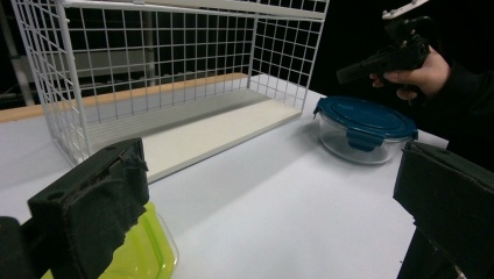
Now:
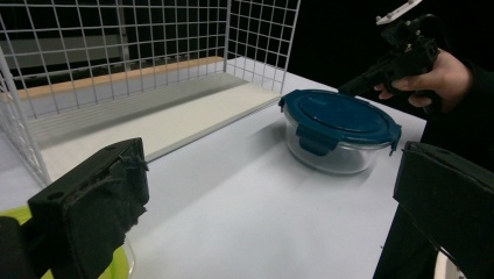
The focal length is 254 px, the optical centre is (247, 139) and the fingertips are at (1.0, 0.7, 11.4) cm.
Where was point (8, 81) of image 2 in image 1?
[75, 91]
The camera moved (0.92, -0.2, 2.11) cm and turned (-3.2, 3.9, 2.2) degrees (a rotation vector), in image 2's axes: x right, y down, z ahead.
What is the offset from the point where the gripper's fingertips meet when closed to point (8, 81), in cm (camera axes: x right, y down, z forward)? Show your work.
Match in image 1: (75, 91)
Lens distortion: small
With the camera's turn undone = (75, 91) rotated by (3.2, -3.9, -2.2) degrees = (44, 81)
Shift in x = 44 - 8 = 36 px
Pixels from centre = 44 - 247 = -203 px
Depth = (focal length × move right - pixels from centre × move ahead) / shift = (254 × 0.92 - (-203) × 2.11) / 36 = (233.68 - (-428.33)) / 36 = 662.01 / 36 = 18.4 cm
Right of the camera ≈ -17.5 cm
Down from the camera ≈ -4.2 cm
Offset = (right, down, depth) - fingertips = (-17.5, -4.2, 18.4) - (1.0, 0.7, 11.4) = (-18.5, -4.9, 7.0) cm
If I closed now, would that point be between the fingertips? no
